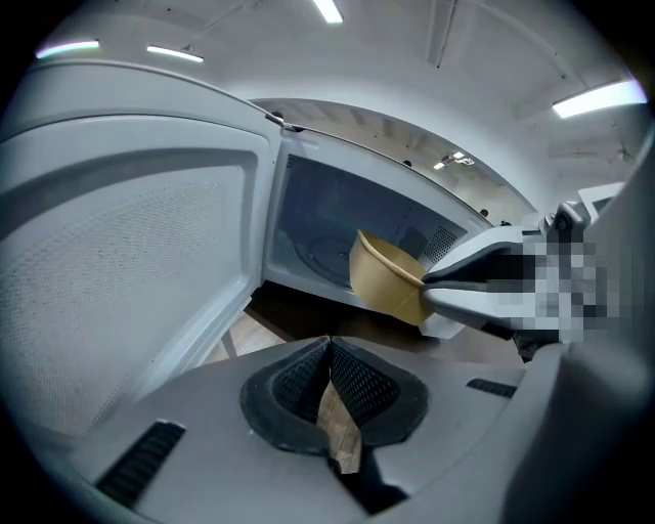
The range from the camera to pixel [313, 147] is 6.1 inches.
The real-world distance between pixel [223, 271] and pixel [410, 260] is approximately 9.7 inches.
Comparing pixel [258, 313] and pixel [410, 260], the more distant object is pixel [258, 313].
Out of pixel [223, 271] and pixel [272, 330], the one further from the camera is pixel [272, 330].
The z-distance from the camera to pixel [258, 194] is 6.1 inches.
